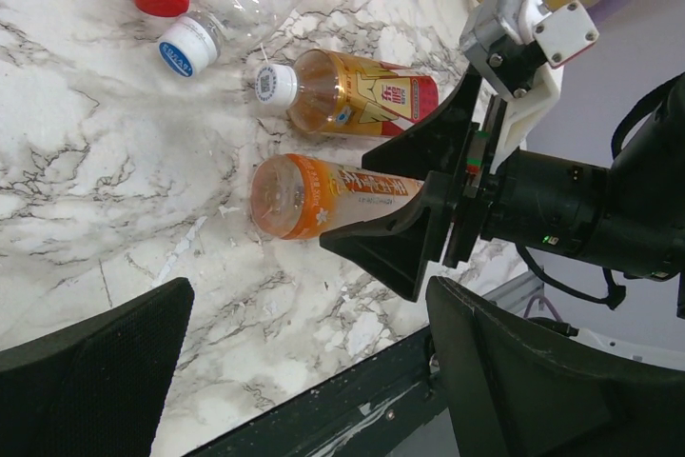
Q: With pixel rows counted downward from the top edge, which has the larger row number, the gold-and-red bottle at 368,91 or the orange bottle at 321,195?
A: The orange bottle
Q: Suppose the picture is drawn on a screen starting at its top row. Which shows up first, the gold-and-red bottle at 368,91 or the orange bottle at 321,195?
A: The gold-and-red bottle
